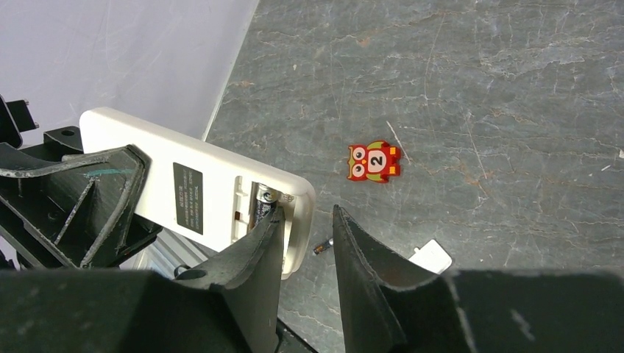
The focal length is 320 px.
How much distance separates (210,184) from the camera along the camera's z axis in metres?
0.147

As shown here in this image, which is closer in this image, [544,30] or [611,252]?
[611,252]

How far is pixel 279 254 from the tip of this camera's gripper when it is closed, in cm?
2.9

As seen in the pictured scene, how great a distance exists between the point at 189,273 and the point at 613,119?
0.410 metres

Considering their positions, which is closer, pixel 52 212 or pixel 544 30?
pixel 52 212

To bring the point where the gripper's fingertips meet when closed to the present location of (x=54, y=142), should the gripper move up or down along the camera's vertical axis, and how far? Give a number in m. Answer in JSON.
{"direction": "up", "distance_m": 0.041}

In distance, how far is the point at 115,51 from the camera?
528 mm

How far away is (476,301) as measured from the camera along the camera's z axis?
0.105 ft

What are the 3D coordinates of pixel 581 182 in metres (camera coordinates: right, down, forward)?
(0.272, 0.005, 0.316)

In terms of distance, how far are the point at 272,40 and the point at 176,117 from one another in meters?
0.256

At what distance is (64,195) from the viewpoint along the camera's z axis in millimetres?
183

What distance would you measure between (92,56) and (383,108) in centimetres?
46.8

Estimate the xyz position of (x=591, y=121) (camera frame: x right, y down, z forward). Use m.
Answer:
(0.284, -0.056, 0.318)

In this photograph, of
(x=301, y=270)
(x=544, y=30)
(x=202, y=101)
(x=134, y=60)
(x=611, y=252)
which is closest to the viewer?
(x=611, y=252)

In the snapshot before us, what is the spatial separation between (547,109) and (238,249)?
1.252ft

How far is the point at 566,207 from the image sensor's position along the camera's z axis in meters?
0.319

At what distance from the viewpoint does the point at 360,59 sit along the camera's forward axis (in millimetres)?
473

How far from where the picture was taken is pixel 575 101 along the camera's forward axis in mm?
327

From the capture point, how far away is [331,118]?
486 mm

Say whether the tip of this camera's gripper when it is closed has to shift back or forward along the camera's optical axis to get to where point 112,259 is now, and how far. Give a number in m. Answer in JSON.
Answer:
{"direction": "forward", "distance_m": 0.041}

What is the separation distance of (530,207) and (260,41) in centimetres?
50.6

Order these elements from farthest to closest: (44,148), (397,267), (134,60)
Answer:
(134,60) > (44,148) > (397,267)

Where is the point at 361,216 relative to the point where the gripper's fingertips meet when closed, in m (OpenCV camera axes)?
(0.072, 0.037, 0.288)

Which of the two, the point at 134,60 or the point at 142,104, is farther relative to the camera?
the point at 142,104

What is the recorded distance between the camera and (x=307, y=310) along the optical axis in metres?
0.461

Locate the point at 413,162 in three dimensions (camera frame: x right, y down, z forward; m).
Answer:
(0.133, -0.019, 0.409)

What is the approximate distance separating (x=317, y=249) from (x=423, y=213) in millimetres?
157
